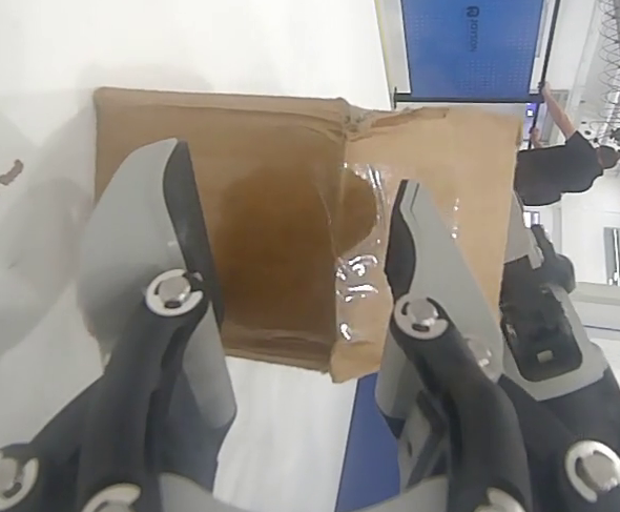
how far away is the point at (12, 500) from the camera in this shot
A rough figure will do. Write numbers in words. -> sixty-nine millimetres
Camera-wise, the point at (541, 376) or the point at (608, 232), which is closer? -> the point at (541, 376)
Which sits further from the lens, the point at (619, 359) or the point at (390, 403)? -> the point at (619, 359)
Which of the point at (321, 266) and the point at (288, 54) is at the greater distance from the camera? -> the point at (288, 54)
